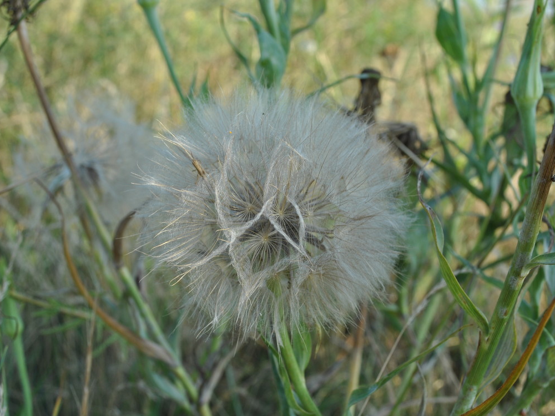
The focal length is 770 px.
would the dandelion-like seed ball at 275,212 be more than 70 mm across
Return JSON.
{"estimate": true}
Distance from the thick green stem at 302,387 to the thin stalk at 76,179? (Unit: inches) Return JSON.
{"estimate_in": 6}
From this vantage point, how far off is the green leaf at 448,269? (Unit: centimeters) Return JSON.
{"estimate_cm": 25}
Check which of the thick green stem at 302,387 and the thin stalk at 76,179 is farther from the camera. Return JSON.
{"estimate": "thin stalk"}
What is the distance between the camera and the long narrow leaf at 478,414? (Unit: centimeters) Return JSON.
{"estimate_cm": 26}
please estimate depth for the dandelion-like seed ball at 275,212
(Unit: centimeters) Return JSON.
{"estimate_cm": 27}
